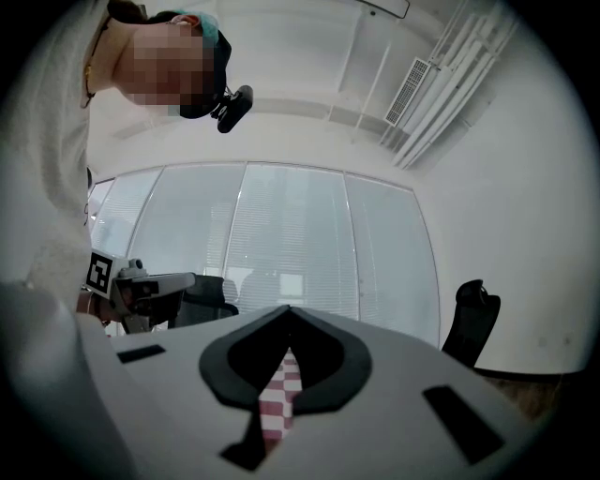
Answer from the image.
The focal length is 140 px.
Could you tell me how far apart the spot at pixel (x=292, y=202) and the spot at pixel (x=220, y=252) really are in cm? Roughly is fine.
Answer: 75 centimeters
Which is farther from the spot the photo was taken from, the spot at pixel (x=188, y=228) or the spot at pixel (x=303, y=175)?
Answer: the spot at pixel (x=303, y=175)
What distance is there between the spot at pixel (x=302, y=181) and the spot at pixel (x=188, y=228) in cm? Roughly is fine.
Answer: 114 centimeters
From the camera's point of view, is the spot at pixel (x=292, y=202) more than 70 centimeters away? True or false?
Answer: true
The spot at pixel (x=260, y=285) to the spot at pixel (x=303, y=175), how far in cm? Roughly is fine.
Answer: 112 centimeters
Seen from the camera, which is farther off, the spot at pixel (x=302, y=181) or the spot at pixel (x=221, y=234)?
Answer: the spot at pixel (x=302, y=181)
